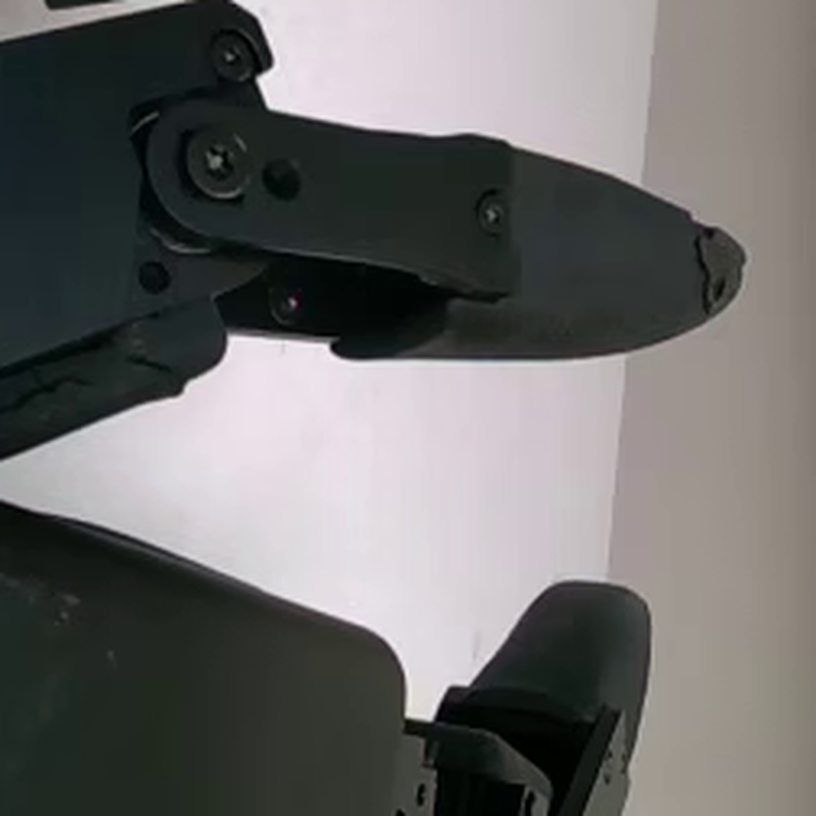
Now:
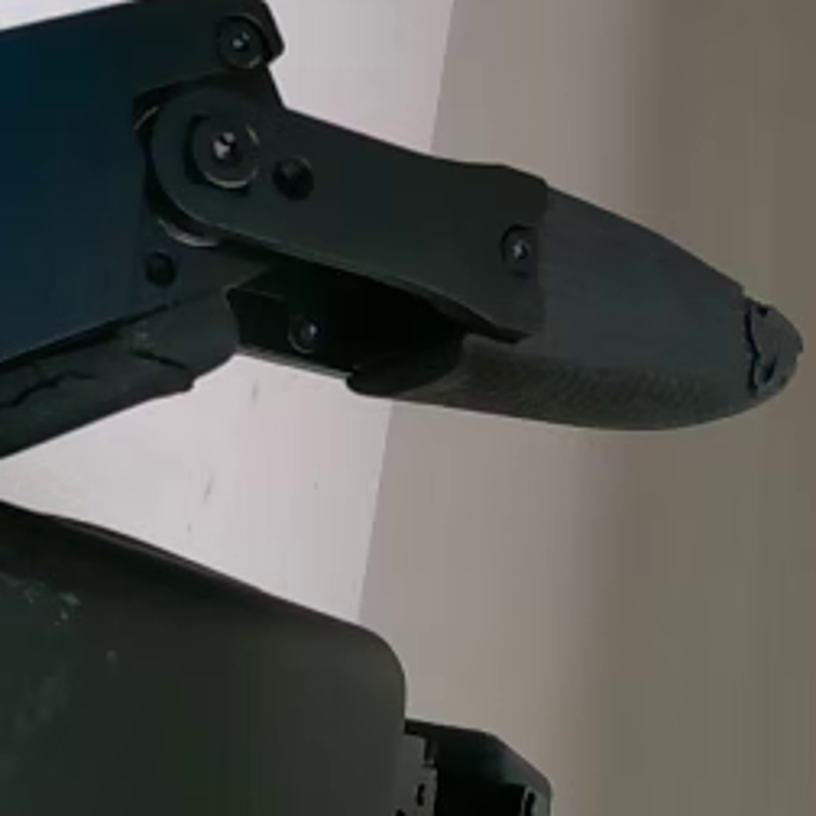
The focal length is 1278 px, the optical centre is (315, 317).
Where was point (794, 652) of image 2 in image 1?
out of view
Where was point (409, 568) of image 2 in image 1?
[632, 799]
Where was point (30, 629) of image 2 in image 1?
on the gripper
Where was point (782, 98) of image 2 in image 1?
out of view
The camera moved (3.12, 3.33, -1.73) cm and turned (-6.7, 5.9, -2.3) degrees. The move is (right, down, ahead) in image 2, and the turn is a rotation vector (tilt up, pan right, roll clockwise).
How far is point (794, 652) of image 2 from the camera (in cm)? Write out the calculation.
Match in image 1: out of view, so can't triangulate
Depth ≈ 63.0 cm
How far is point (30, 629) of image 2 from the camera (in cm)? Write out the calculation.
Match in image 1: it moves with the camera, so can't triangulate
Depth ≈ 6.9 cm
